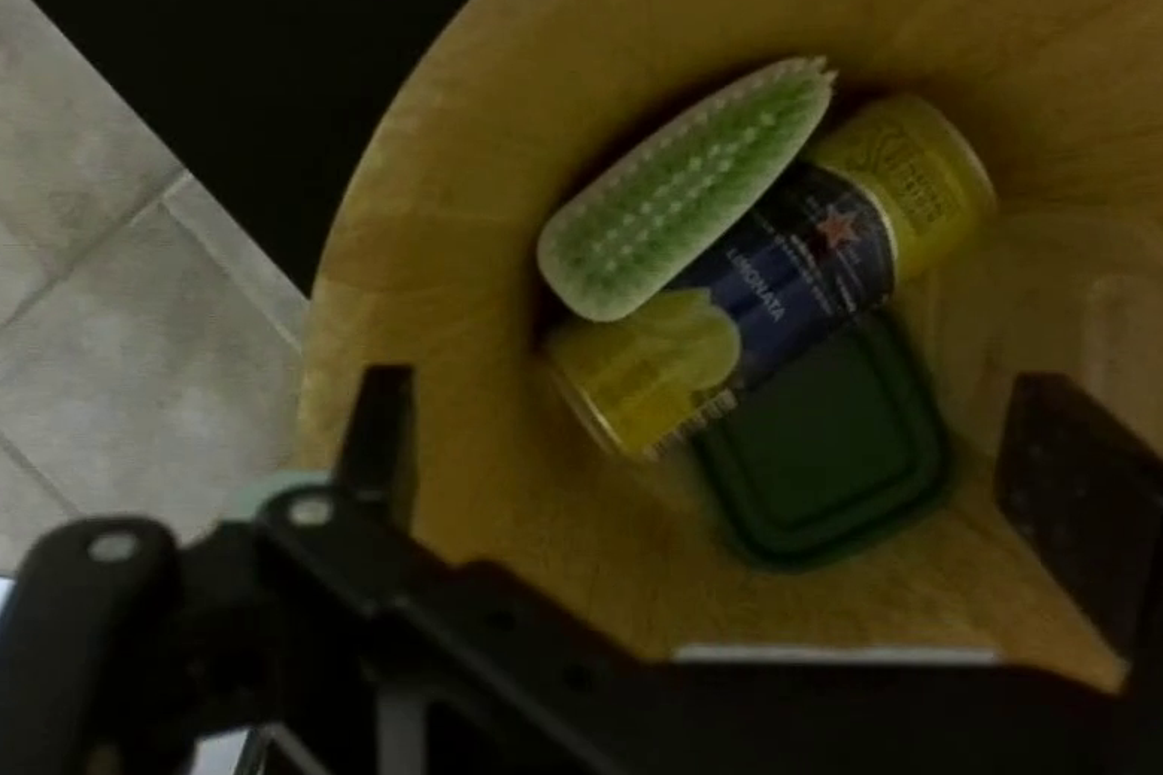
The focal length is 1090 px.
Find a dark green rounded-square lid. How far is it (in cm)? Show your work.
Location: (834, 450)
Endpoints: (718, 517), (931, 392)
Span in pixels = sqrt((931 - 718)^2 + (517 - 392)^2) = 247 px
Actual span: about 8.9 cm
Depth = focal length * actual span / span in pixels = 1090 * 8.9 / 247 = 39.3 cm
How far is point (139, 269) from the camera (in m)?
1.216
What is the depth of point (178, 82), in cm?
39.4
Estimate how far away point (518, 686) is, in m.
0.083
